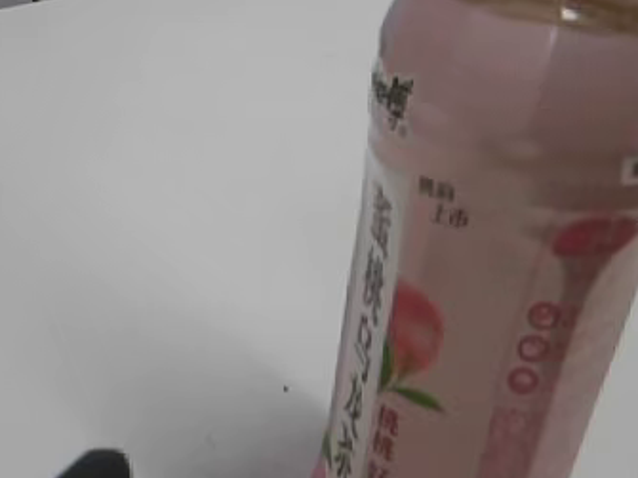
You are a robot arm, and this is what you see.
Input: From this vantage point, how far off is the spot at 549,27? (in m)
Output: 0.142 m
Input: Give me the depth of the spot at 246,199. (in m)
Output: 0.382 m
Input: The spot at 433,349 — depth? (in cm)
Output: 16.9 cm
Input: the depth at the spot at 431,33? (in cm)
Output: 15.1 cm
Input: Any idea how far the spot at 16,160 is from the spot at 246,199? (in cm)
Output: 9.1 cm
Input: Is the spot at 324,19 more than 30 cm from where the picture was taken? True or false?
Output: true
